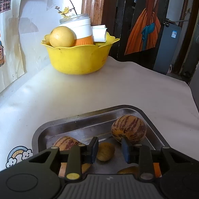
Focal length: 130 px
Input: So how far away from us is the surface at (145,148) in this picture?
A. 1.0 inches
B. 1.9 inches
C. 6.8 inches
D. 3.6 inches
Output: D
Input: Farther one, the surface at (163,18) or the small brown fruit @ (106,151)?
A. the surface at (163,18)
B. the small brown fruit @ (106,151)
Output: A
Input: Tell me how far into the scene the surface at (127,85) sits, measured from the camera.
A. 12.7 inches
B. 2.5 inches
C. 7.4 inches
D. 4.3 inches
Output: A
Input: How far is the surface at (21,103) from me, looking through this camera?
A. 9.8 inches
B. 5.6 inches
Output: A
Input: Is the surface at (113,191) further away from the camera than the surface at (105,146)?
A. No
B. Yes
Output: A
